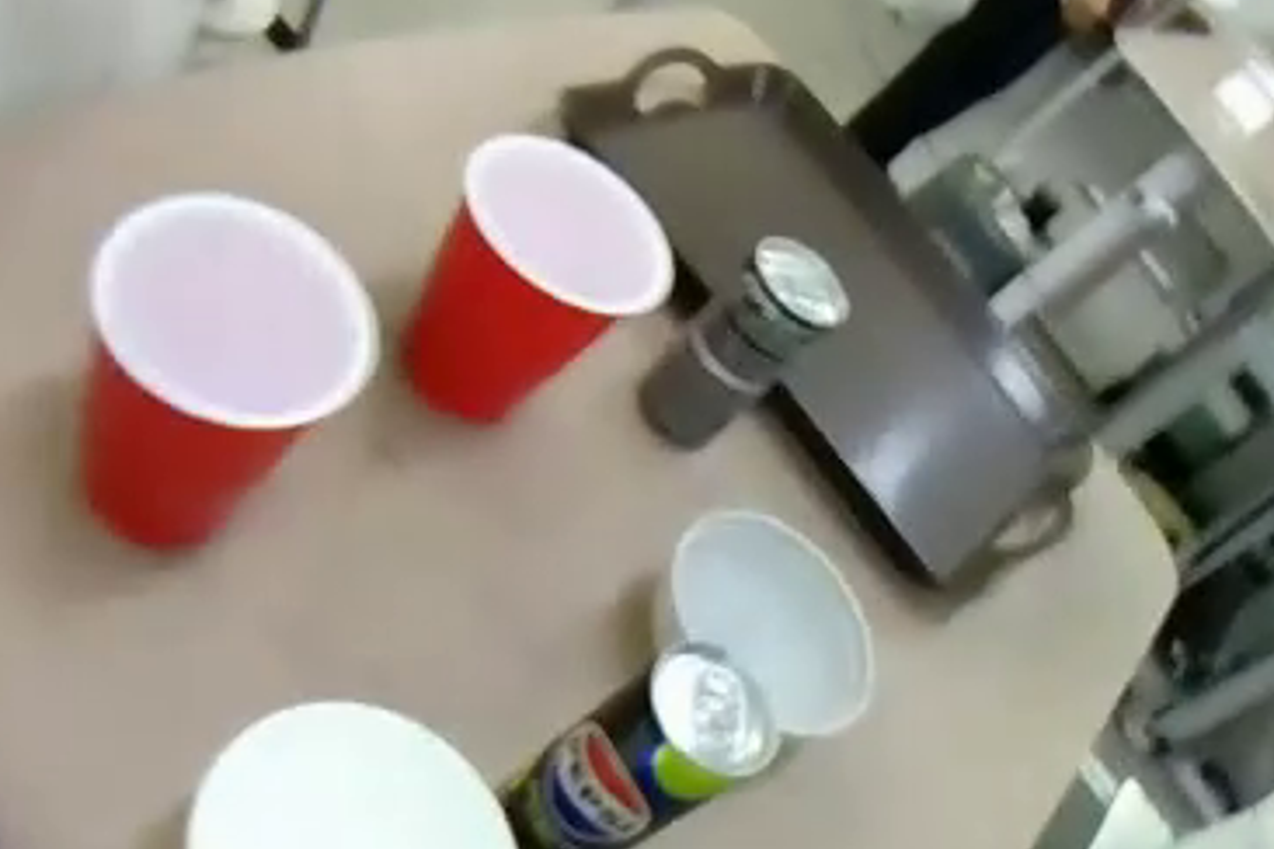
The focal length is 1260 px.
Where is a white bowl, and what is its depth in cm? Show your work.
Position in the image: (750, 589)
Opposite edges: (677, 549), (873, 694)
Size in pixels = sqrt((873 - 677)^2 + (694 - 549)^2) = 244 px
Real size: about 11.3 cm
Distance = focal length * real size / size in pixels = 1260 * 11.3 / 244 = 58.4 cm
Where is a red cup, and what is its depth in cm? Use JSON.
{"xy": [555, 248], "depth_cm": 51.5}
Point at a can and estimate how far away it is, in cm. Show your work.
Position in the image: (687, 728)
Opposite edges: (600, 703), (670, 823)
Size in pixels = sqrt((670 - 600)^2 + (823 - 703)^2) = 139 px
Real size: about 4.8 cm
Distance = focal length * real size / size in pixels = 1260 * 4.8 / 139 = 43.5 cm
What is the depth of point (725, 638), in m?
0.609
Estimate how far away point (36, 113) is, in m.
0.479
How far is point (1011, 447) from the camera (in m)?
0.878
